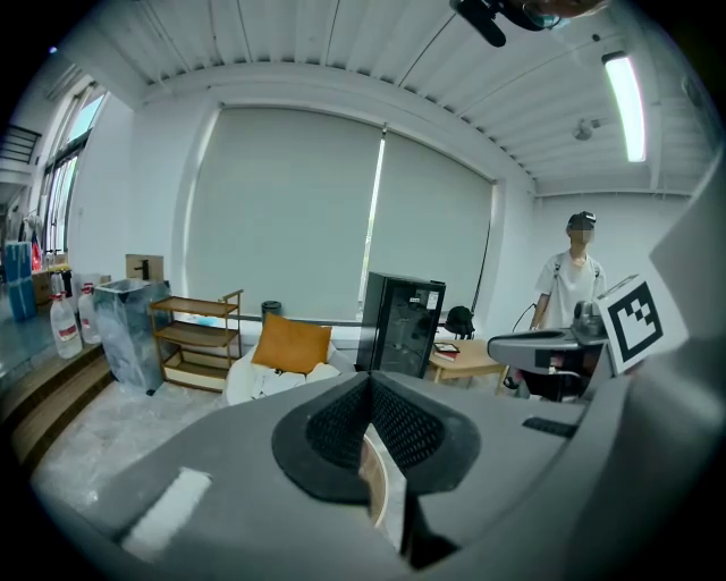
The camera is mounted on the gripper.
Tell me the distance between the camera and the spot at (x=332, y=358).
126.3 cm.
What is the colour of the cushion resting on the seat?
The cushion is orange.
What is the distance between the black cabinet at (x=403, y=325) and the spot at (x=416, y=345), measured point to point?
18.1 cm.
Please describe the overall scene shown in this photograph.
The photograph shows a bright indoor room with white walls, viewed through a wide-angle lens above a gripper. Large window blinds cover much of the far wall, and various furnishings, including a tiered shelf, a seat with a cushion and a cabinet with a glass door, stand in front of it. A person stands on the right side, near some equipment bearing a printed square marker.
Which is farther away in this picture, the spot at (x=403, y=339) or the spot at (x=212, y=207)?
The spot at (x=212, y=207).
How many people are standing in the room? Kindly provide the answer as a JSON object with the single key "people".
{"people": 1}
